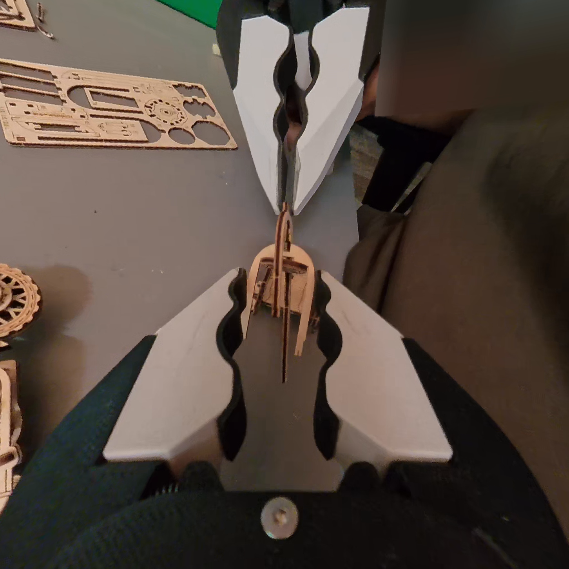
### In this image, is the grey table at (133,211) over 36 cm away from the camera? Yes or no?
No.

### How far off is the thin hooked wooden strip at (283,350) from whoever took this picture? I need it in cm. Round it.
15 cm.

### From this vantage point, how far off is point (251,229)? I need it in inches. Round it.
10 in.

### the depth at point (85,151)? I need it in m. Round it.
0.23 m.

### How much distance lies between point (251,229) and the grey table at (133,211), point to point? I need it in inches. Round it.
3 in.

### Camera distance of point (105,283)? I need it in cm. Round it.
19 cm.

